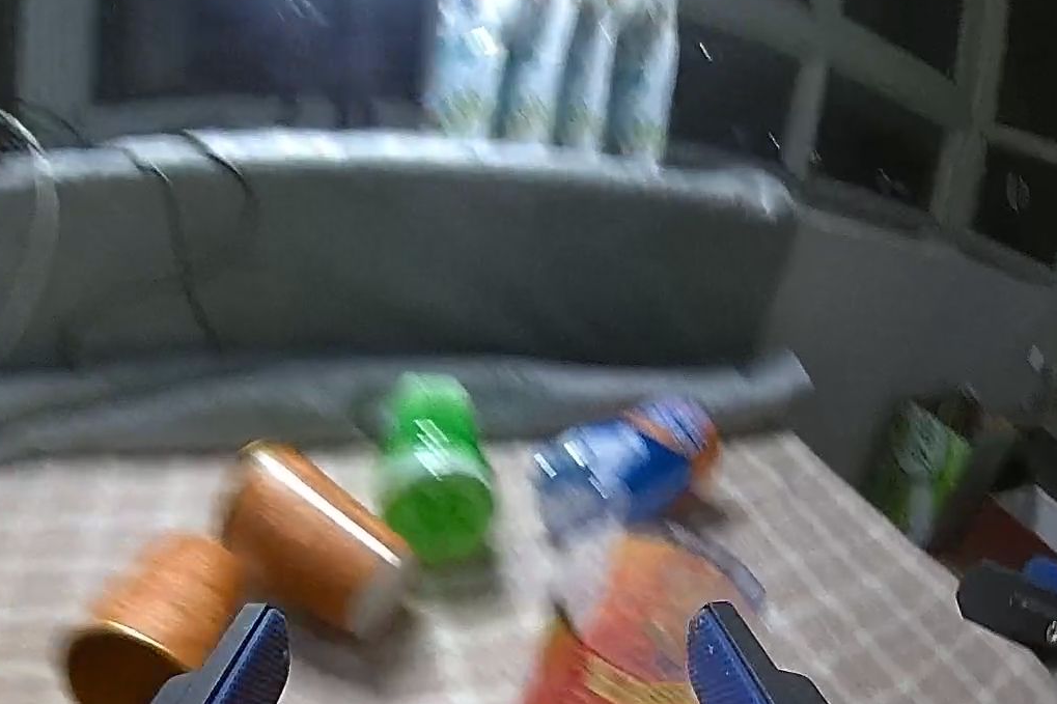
Question: When swapping the blue-orange cup located at (626, 462) and the green cup located at (434, 468), which object travels toward the right of the frame: the blue-orange cup located at (626, 462) or the green cup located at (434, 468)?
Answer: the green cup

Question: Which piece, right or left, would the orange-red printed cup located at (619, 685) land in if the picture were sliced top to bottom at a point between the orange-red printed cup located at (619, 685) and the green cup located at (434, 468)?
Answer: right

Question: Suppose the gripper picks items starting from the bottom of the frame and working up. Which of the orange-red printed cup located at (619, 685) or the green cup located at (434, 468) does it pick second?
Answer: the green cup

Question: Towing the orange-red printed cup located at (619, 685) and the green cup located at (434, 468) away from the lens together, is the orange-red printed cup located at (619, 685) the trailing one?
Answer: yes

Question: If the camera moved only as far as the orange-red printed cup located at (619, 685) is away, would it still fall short of the green cup located at (434, 468)?
Answer: yes

